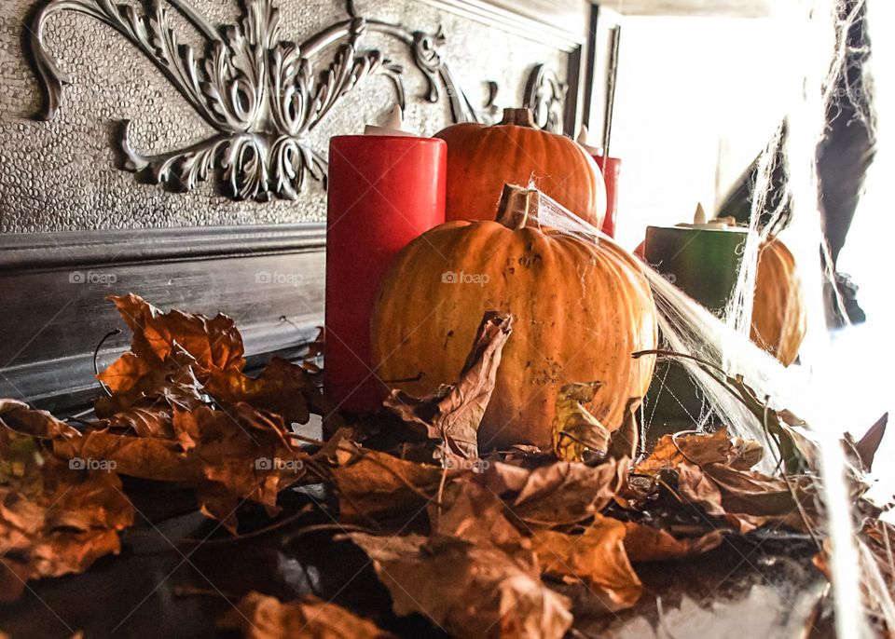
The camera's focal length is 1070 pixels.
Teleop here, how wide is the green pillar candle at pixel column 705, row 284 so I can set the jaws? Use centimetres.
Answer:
6.2 centimetres.
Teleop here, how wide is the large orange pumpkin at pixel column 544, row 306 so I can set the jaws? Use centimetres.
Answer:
16.2 centimetres.
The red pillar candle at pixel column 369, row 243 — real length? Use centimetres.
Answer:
16.9 centimetres.
